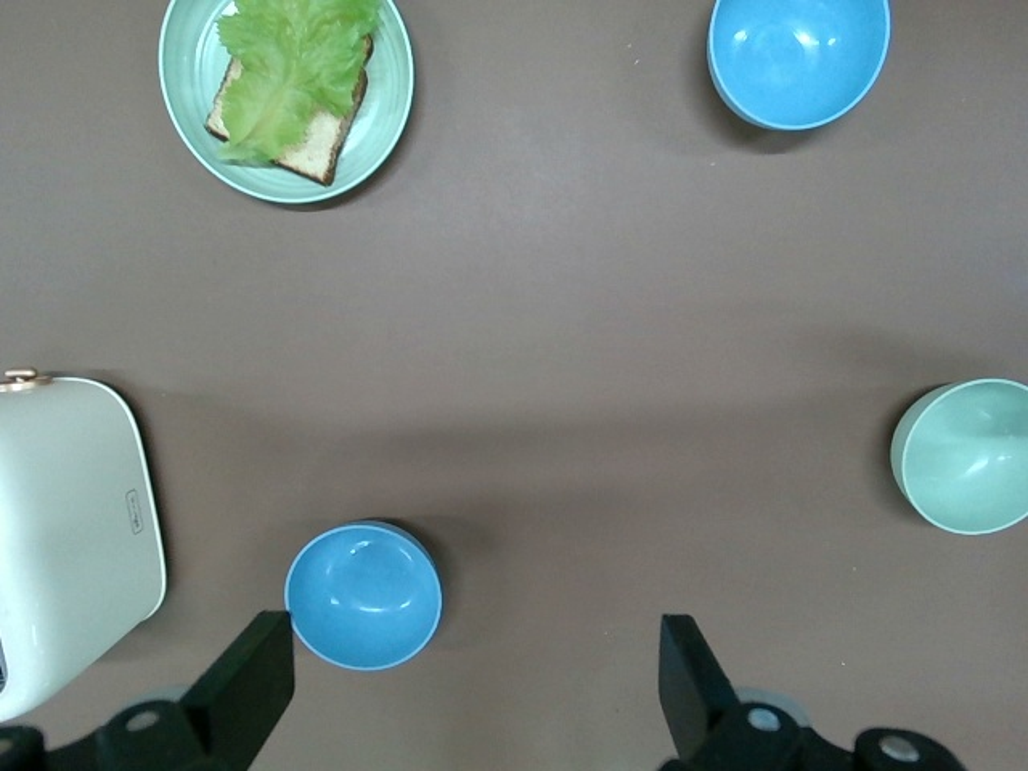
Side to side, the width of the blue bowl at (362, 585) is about 13.7 cm.
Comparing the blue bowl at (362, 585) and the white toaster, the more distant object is the blue bowl.
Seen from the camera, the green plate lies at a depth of 49.1 cm.
